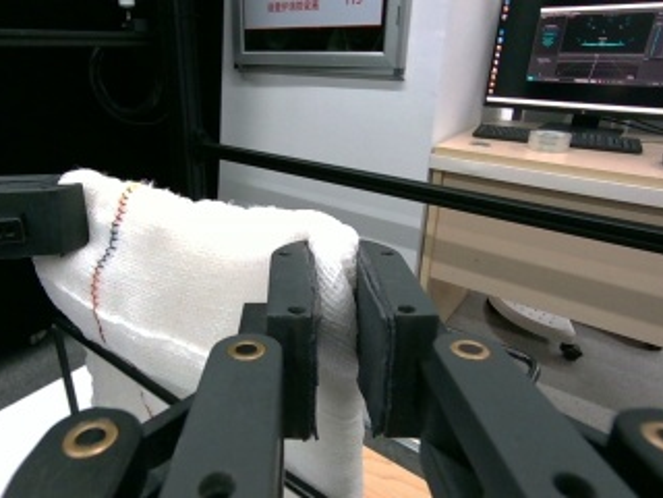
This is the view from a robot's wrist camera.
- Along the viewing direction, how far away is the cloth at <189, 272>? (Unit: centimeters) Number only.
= 15.3
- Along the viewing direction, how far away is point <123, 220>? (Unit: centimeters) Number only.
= 16.1
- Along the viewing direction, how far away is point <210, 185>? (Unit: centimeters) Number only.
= 154.2
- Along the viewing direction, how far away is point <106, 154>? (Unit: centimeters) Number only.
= 137.9
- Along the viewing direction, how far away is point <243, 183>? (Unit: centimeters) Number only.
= 176.1
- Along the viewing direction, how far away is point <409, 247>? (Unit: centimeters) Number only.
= 145.3
